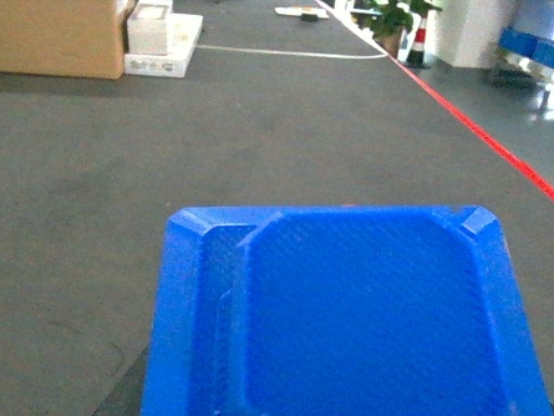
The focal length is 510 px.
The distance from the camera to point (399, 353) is 2.5 in.
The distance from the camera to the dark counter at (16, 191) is 27.5 in.
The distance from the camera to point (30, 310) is 19.6 in.
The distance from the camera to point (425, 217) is 2.7 in.
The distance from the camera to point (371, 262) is 2.6 in.
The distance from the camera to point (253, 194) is 29.7 in.
